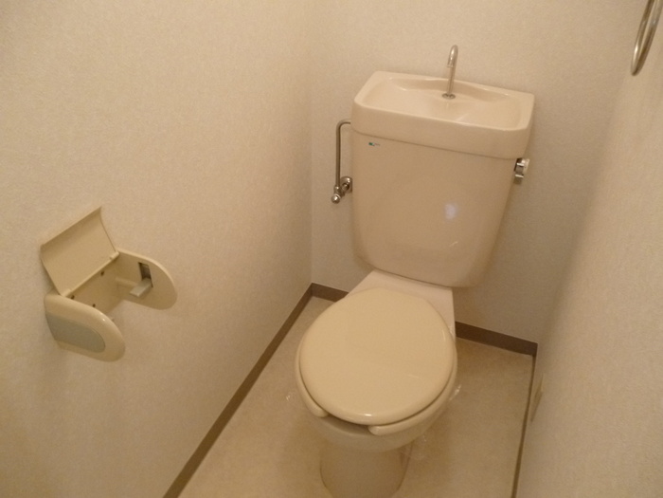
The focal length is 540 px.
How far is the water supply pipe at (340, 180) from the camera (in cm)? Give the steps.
Edges: (345, 119), (340, 201)
Physical span ≈ 24.3 cm
Span in pixels = √((345 - 340)² + (201 - 119)²) = 82 px
Distance = focal length · physical span / span in pixels = 540 · 24.3 / 82 = 160.0 cm
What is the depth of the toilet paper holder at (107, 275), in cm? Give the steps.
Edges: (78, 220), (166, 309)
Physical span ≈ 20.6 cm
Span in pixels = √((166 - 78)² + (309 - 220)²) = 125 px
Distance = focal length · physical span / span in pixels = 540 · 20.6 / 125 = 89.0 cm
